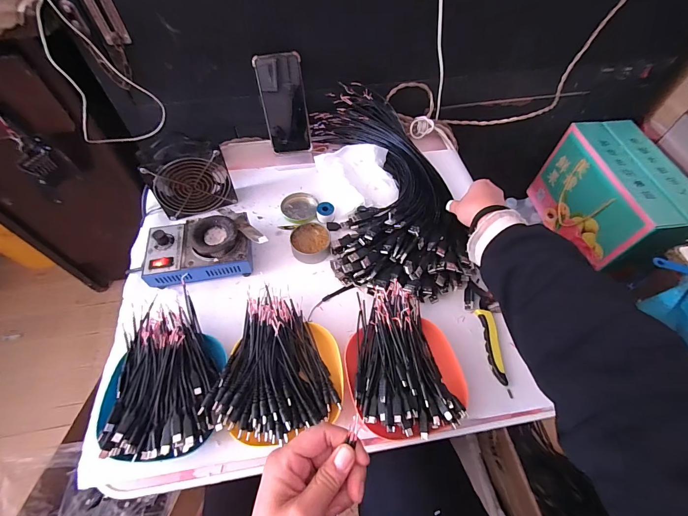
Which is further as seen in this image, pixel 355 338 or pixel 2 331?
pixel 2 331

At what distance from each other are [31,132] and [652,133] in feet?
4.389

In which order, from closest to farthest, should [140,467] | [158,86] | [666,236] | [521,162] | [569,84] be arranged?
[140,467] < [158,86] < [666,236] < [569,84] < [521,162]

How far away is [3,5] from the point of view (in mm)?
464

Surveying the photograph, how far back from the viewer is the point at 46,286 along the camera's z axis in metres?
0.994

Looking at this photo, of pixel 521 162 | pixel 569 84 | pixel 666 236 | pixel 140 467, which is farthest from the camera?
pixel 521 162

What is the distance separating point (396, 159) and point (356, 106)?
0.142m

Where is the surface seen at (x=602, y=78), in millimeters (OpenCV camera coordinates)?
(560, -388, 714)

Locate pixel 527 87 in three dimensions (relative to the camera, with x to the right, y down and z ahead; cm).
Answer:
(38.5, -35.8, 69.3)

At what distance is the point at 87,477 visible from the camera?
0.358m

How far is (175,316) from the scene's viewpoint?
16.87 inches

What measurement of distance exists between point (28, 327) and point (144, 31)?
3.111 ft

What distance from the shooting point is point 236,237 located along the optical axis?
0.487 meters

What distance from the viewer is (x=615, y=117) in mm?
794

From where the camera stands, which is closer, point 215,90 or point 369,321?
point 369,321

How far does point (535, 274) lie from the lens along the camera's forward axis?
337 millimetres

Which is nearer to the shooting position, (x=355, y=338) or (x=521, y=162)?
(x=355, y=338)

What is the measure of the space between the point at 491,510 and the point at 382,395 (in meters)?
0.427

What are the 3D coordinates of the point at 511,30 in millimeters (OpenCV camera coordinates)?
(327, -443, 644)

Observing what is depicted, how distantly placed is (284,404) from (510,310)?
268 mm

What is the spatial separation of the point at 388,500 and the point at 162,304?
39.4cm

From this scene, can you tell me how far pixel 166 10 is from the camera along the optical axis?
497mm

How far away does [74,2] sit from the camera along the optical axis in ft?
1.538
